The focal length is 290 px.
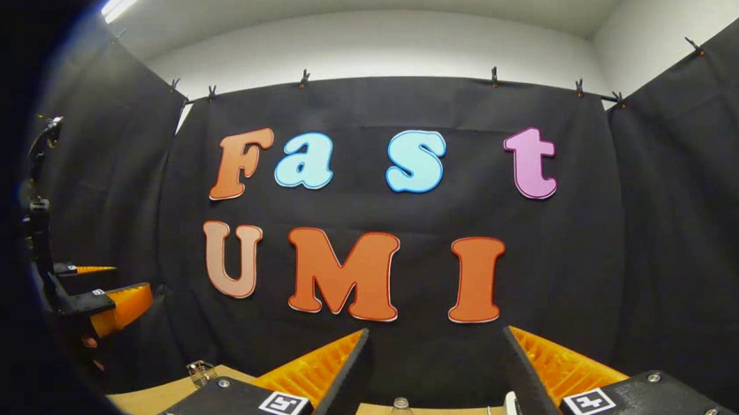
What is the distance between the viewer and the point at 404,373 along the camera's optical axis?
0.75 meters

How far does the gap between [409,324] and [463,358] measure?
0.679 feet

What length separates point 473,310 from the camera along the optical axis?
0.74m

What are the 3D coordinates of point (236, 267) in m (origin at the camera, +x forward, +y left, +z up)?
(0.928, 0.477, -0.224)

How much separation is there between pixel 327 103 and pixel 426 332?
949mm

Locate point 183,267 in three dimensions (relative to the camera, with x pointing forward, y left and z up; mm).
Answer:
(946, 748, -241)

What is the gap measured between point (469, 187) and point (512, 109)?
38.0 centimetres

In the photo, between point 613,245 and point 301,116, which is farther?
point 301,116

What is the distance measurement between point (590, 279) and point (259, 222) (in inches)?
44.10

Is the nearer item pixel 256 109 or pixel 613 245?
pixel 613 245

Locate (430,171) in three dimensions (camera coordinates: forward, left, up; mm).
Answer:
(864, -181, 126)

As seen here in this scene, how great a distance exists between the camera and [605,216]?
740 millimetres

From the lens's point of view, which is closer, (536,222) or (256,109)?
(536,222)

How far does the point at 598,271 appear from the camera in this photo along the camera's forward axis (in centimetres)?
70.8

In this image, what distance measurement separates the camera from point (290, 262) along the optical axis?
36.05 inches

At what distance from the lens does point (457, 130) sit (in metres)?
0.89

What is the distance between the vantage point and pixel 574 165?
800 mm

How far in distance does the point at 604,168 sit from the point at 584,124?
209 mm

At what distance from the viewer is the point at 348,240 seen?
2.842 feet

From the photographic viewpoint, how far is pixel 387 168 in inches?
35.15

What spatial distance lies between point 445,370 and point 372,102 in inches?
40.88
